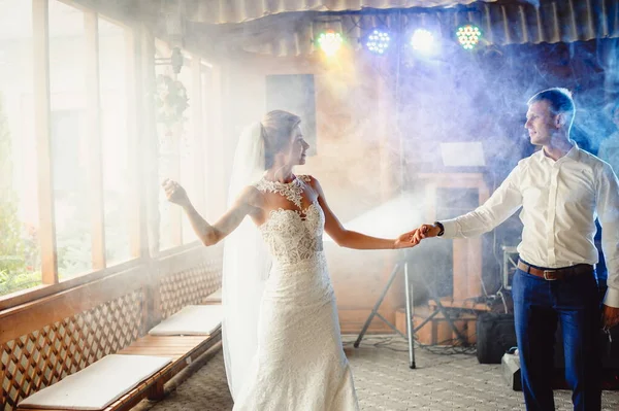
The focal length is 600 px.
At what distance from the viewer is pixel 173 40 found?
18.0ft

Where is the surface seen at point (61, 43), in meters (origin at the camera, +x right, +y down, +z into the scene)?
(-3.39, -2.21, 8.19)

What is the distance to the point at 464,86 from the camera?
24.5ft

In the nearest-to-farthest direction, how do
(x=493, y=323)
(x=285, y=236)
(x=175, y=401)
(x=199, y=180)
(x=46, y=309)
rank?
(x=285, y=236), (x=46, y=309), (x=175, y=401), (x=493, y=323), (x=199, y=180)

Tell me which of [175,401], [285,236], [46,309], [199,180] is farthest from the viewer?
[199,180]

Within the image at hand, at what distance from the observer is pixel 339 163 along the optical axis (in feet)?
23.9

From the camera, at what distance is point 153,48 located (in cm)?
545

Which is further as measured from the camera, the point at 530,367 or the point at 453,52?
the point at 453,52

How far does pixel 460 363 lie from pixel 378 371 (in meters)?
0.88

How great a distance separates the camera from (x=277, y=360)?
3.15 m

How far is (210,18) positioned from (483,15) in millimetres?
3052

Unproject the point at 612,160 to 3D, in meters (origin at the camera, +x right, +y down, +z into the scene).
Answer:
(3.53, -0.53, 6.98)

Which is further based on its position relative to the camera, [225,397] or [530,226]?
[225,397]

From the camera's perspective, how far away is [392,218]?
7.09 metres

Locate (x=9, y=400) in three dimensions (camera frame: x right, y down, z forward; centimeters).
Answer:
(-183, 119, 366)

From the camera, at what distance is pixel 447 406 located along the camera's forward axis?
4.76 meters

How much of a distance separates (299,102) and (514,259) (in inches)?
120

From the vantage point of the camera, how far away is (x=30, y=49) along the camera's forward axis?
8320 mm

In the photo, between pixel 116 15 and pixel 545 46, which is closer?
pixel 116 15

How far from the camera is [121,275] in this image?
4.91 m

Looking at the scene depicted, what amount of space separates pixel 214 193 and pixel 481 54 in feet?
12.2

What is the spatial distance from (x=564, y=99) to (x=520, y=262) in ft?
3.13

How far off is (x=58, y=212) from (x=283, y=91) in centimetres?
366
